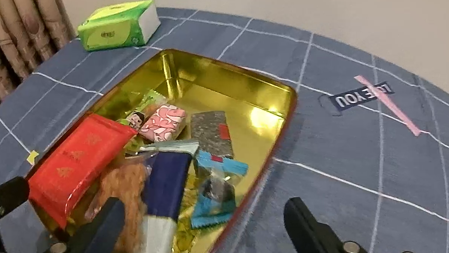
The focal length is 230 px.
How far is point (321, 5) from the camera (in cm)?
33.5
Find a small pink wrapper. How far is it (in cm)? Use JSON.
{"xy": [168, 120], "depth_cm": 23.2}
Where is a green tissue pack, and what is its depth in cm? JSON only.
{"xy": [122, 24], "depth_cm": 34.7}
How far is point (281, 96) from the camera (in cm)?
23.2
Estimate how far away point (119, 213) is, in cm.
10.0
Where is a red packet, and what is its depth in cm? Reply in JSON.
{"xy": [68, 173], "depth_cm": 16.5}
